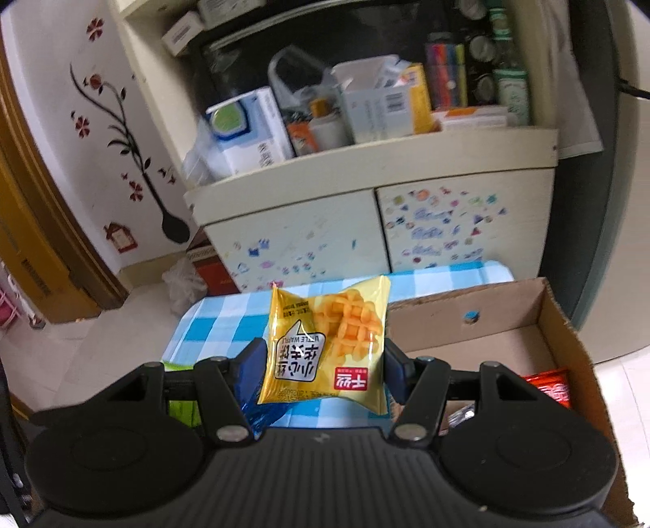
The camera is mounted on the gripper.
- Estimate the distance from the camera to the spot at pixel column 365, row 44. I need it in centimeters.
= 33.2
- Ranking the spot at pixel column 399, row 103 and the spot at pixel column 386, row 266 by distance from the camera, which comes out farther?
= spot at pixel column 386, row 266
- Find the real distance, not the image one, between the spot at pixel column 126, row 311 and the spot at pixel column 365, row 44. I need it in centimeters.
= 134.4
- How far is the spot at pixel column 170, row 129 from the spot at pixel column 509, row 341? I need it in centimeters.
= 52.3
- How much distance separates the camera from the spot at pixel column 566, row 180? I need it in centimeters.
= 36.2
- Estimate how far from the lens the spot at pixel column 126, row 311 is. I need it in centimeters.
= 115.6
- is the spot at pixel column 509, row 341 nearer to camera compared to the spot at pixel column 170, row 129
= yes
